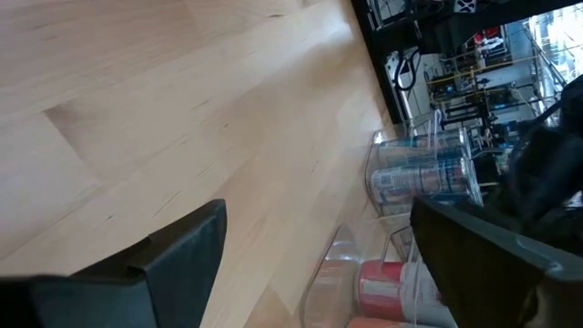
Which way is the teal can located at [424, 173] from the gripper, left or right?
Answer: Right
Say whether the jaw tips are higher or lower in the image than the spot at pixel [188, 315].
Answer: Higher
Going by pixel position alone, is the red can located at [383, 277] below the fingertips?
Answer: Yes
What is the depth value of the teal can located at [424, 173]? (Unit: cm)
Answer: Approx. 42.7 centimetres
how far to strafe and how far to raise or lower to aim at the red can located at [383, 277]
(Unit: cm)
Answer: Right: 9.9 centimetres, down: 19.1 centimetres
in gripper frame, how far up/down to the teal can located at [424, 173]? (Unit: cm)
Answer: Down: 10.6 centimetres
